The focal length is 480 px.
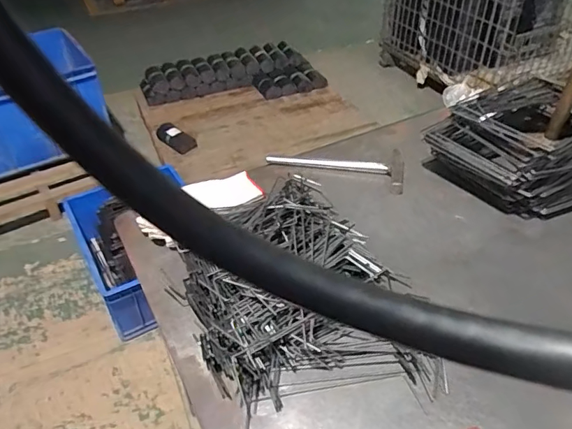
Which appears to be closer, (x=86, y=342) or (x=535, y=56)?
(x=86, y=342)

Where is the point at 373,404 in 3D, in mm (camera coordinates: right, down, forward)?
(103, 225, 569)

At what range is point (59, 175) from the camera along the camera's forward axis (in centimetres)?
196.1

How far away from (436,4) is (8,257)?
226.7cm

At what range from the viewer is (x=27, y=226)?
1.87m

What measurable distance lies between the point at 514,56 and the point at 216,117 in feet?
4.53

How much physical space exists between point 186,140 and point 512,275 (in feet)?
5.42

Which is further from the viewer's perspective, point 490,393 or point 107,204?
point 107,204

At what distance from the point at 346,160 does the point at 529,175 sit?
1.102ft

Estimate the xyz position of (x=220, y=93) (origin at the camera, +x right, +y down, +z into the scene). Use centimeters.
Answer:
(-34.5, -63.2, 249.1)

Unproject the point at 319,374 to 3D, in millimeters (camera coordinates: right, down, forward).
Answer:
(42, 201, 600)

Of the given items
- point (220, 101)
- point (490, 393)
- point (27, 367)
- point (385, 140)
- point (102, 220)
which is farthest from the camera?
point (220, 101)

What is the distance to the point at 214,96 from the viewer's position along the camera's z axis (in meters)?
2.49

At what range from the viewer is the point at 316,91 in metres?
2.49

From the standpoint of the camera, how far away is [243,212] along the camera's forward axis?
2.617 ft

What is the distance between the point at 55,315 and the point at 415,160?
1290 millimetres

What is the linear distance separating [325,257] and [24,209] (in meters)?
1.63

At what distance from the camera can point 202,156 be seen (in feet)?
6.85

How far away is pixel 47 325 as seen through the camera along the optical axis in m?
1.55

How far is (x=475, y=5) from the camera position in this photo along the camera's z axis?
2245 millimetres

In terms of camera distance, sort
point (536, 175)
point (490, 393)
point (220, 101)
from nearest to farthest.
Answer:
point (490, 393) → point (536, 175) → point (220, 101)

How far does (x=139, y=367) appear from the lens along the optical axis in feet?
4.64

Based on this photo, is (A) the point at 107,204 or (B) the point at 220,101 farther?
(B) the point at 220,101
